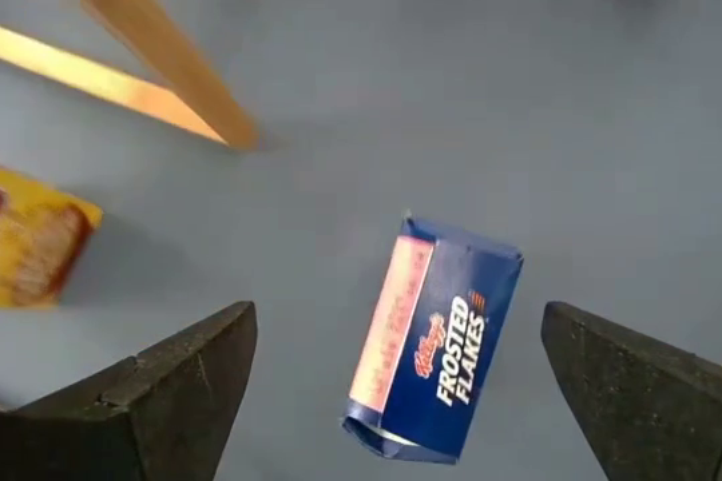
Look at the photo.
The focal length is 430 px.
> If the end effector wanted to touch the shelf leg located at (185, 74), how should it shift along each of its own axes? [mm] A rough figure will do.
93 millimeters to the left / 62 millimeters up / 118 millimeters forward
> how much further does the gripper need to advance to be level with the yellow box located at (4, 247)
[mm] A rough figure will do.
117 millimeters
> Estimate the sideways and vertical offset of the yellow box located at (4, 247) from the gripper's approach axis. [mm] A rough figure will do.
202 millimeters to the left / 24 millimeters down
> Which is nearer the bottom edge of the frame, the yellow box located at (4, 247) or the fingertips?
the fingertips
